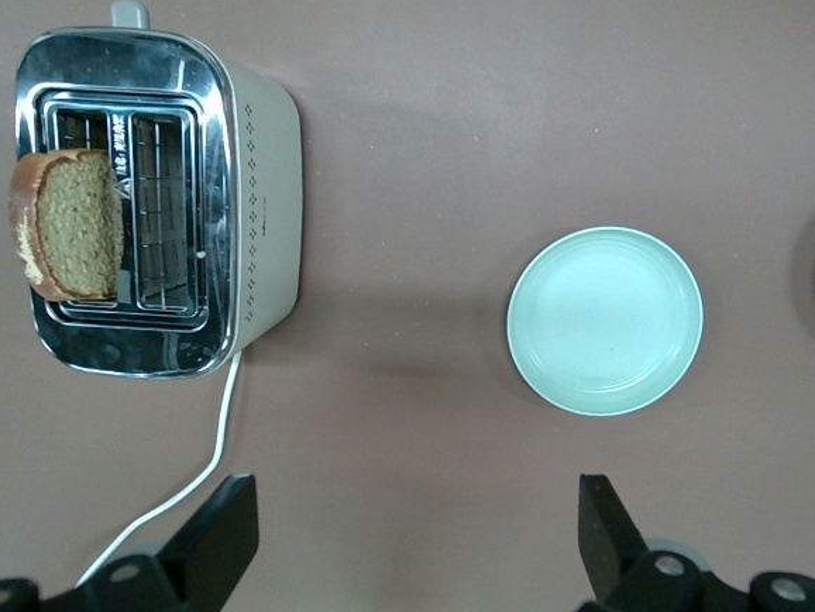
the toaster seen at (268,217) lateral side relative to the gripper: left
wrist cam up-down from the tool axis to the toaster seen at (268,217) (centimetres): 8.8 up
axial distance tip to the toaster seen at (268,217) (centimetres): 29.6
